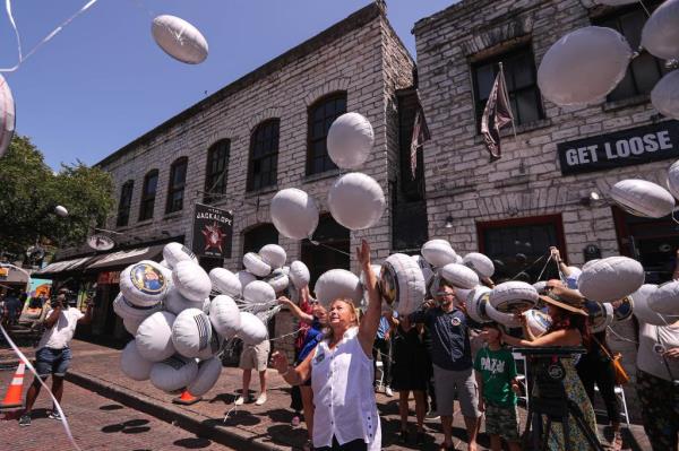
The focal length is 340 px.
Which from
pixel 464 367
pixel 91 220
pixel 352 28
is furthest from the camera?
pixel 91 220

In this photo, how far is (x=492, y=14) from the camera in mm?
6906

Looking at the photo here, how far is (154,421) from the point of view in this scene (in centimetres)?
497

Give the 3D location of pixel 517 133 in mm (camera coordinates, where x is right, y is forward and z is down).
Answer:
(3263, 6250, -1678)

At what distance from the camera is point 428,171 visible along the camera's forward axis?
707 centimetres

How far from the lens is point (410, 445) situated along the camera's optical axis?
3.88 meters

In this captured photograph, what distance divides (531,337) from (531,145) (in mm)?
4140

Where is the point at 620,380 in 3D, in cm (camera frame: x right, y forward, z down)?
(285, 346, 157)

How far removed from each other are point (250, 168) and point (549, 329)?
888cm

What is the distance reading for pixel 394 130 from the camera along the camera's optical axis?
7.93 metres

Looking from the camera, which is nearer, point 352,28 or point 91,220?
point 352,28

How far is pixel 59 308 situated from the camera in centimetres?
505

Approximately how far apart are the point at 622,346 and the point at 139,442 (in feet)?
21.8

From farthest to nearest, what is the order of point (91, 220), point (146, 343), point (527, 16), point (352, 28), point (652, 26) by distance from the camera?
point (91, 220) → point (352, 28) → point (527, 16) → point (146, 343) → point (652, 26)

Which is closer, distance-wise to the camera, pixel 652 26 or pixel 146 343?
pixel 652 26

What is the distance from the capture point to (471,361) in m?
3.81

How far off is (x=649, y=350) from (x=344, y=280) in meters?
2.85

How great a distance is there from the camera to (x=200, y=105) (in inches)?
482

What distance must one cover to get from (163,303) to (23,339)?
47.3 feet

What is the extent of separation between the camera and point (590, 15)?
591 centimetres

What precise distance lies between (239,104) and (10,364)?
9321mm

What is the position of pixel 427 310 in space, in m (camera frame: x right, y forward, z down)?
(1.07, 4.16, 1.04)

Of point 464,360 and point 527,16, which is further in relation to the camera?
point 527,16
